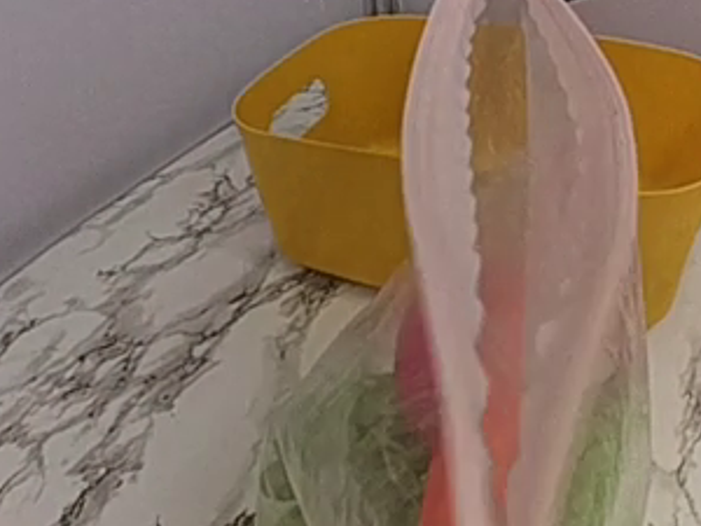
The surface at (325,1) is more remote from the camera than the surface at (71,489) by 42 cm.
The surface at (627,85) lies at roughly 55 cm from the camera.
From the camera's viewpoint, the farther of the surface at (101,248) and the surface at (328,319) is the surface at (101,248).
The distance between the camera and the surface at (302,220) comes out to 51 cm.
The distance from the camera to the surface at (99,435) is 45 cm.
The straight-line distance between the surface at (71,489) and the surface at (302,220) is 22 cm.
